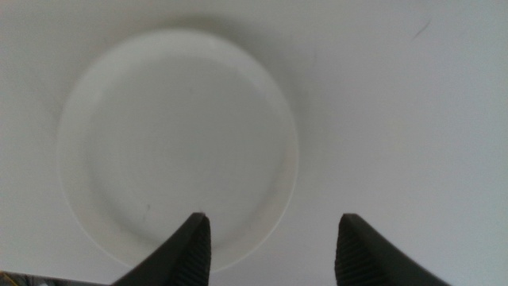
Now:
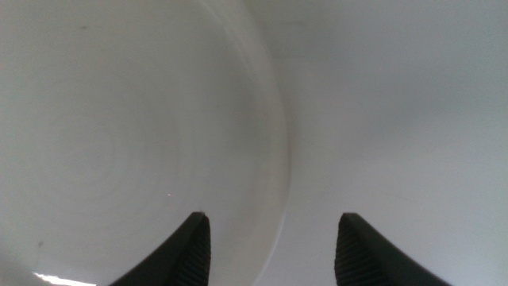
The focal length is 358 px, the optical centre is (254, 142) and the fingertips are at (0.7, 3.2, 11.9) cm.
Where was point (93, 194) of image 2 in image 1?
[183, 177]
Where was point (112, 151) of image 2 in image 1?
[198, 151]
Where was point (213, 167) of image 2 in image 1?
[254, 167]
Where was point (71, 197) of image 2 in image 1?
[171, 178]
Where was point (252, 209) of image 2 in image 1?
[274, 193]
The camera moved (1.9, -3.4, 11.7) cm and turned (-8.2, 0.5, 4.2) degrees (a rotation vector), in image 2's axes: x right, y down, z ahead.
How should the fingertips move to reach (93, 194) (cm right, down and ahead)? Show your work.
Match in image 1: (183, 177)
Lens distortion: small
Corrected for the turn = (183, 177) rotated by (8.2, -0.5, -4.2) degrees = (181, 131)
Parallax in x = 181 - 93 = 88 px
Pixels from centre = 181 - 254 = -73 px
Depth = (focal length * move right - pixels from centre * move ahead) / parallax = (358 * 1.9 - (-73) * 11.7) / 88 = (680.2 - (-854.1)) / 88 = 1534.3 / 88 = 17.4 cm
Right of the camera = (x - centre x) * depth / focal length = (93 - 254) * 17.4 / 358 = -7.8 cm
Down from the camera = (y - centre y) * depth / focal length = (194 - 142) * 17.4 / 358 = 2.5 cm
From the fingertips = (right, down, depth) - fingertips = (-7.8, 2.5, 17.4) - (0.7, 3.2, 11.9) = (-8.5, -0.7, 5.5) cm
If I closed now, would that point be between the fingertips? no
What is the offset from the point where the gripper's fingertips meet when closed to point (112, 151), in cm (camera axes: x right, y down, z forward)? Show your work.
Match in image 1: (198, 151)
Lens distortion: small
Corrected for the turn = (198, 151) rotated by (8.2, -0.5, -4.2) degrees = (193, 104)
Parallax in x = 193 - 112 = 81 px
Pixels from centre = 193 - 254 = -61 px
Depth = (focal length * move right - pixels from centre * move ahead) / parallax = (358 * 1.9 - (-61) * 11.7) / 81 = (680.2 - (-713.7)) / 81 = 1393.9 / 81 = 17.2 cm
Right of the camera = (x - centre x) * depth / focal length = (112 - 254) * 17.2 / 358 = -6.8 cm
Down from the camera = (y - centre y) * depth / focal length = (151 - 142) * 17.2 / 358 = 0.4 cm
From the fingertips = (right, down, depth) - fingertips = (-6.8, 0.4, 17.2) - (0.7, 3.2, 11.9) = (-7.5, -2.8, 5.3) cm
If I closed now, would that point be between the fingertips? no
